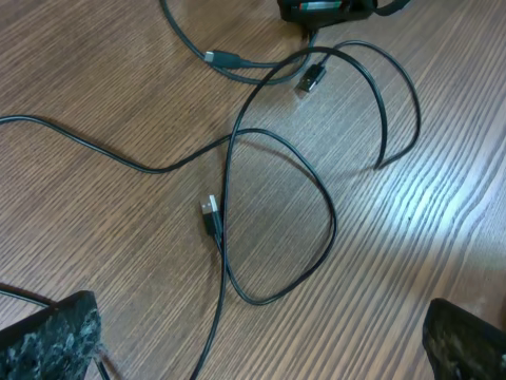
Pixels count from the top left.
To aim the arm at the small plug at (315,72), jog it 4.6 cm right and 3.2 cm up.
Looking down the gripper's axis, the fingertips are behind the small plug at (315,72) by 26.2 cm.
